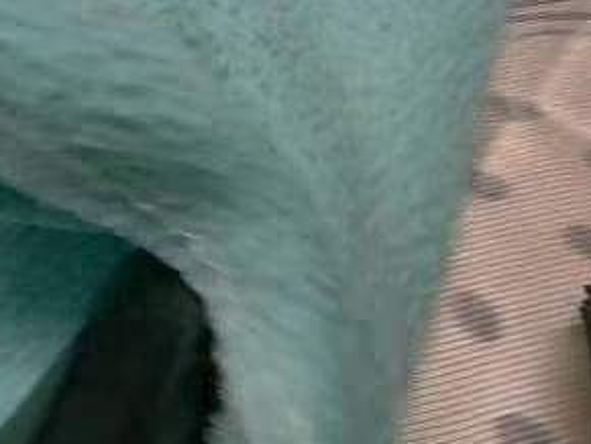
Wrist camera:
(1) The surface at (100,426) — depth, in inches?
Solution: The distance between the lens and the surface at (100,426) is 2.4 inches.
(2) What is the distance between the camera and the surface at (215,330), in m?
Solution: From the lens, the surface at (215,330) is about 0.077 metres away.
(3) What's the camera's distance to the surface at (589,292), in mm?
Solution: The camera sees the surface at (589,292) at a depth of 104 millimetres.
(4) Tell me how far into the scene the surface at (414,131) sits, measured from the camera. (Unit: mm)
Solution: The z-distance from the camera to the surface at (414,131) is 116 millimetres.
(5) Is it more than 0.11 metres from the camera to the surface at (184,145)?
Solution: No.
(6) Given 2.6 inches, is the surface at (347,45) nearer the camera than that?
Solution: No.
